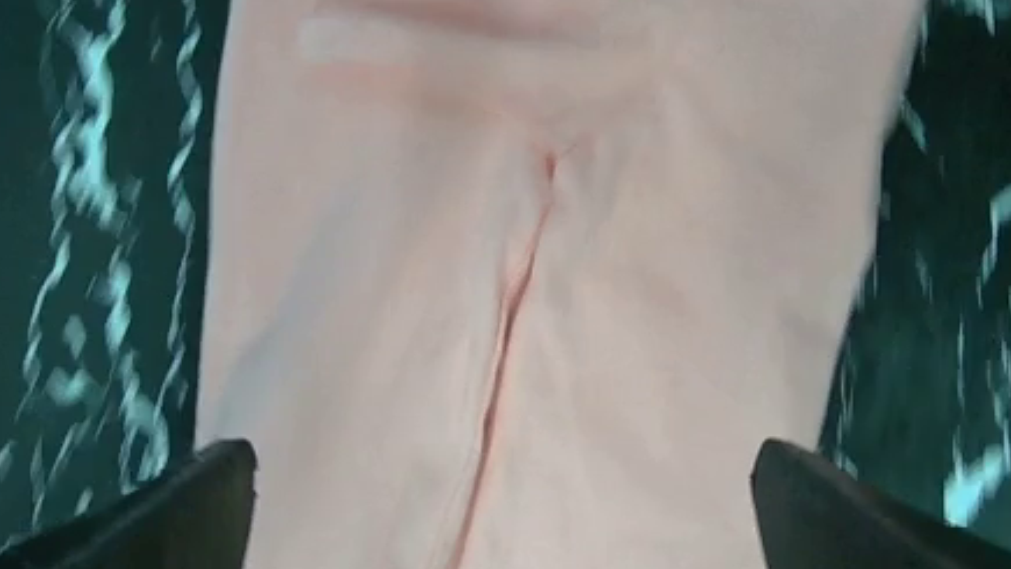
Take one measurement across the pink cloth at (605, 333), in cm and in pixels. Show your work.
Real size ≈ 21.2 cm
Endpoints: (207, 309), (836, 347)
Size in the image = √((836 - 207)² + (347 - 309)²) = 630 px
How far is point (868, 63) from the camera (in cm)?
26.1
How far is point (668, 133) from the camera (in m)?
0.274
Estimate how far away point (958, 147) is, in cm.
26.5
